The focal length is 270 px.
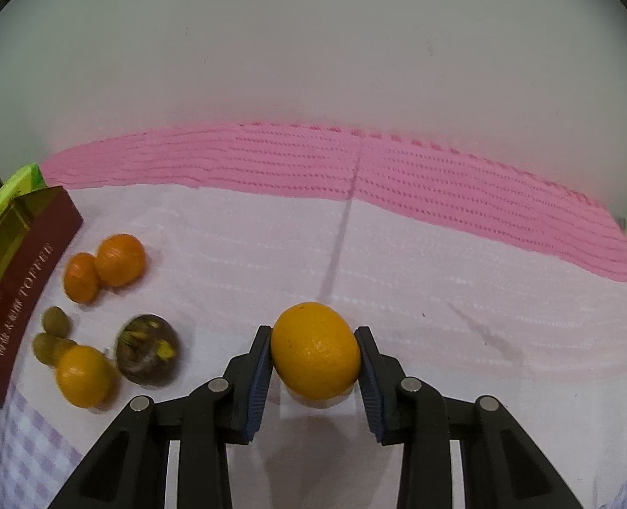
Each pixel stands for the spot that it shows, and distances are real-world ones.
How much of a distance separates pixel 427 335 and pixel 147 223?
0.231 metres

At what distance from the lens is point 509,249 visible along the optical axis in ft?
0.614

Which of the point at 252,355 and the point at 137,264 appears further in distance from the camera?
the point at 137,264

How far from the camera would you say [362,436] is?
106mm

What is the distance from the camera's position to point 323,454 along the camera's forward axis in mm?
100

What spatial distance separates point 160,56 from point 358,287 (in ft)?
1.280

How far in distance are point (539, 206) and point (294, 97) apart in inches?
12.52

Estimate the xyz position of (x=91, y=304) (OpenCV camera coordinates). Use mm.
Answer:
(-165, 36, 148)

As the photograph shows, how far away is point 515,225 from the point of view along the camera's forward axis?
0.676 ft

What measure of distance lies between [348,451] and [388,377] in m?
0.058

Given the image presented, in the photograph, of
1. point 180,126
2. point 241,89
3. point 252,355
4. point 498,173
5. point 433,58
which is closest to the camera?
point 252,355

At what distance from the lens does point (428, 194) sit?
0.226 m

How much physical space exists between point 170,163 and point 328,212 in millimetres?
198

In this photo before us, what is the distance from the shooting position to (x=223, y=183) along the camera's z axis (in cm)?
23.4

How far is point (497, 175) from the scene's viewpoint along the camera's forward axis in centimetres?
25.2

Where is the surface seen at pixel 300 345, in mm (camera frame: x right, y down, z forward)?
(-4, 31, 88)

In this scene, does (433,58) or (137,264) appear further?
(433,58)

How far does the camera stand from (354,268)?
0.554 feet

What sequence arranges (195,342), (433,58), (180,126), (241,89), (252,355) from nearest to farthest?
(252,355) < (195,342) < (433,58) < (241,89) < (180,126)

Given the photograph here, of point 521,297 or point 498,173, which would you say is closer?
point 521,297

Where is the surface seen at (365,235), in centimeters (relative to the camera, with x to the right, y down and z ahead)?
(3.6, -1.3, 18.6)

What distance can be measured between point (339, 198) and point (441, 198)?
0.095 metres

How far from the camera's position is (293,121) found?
1.019 ft
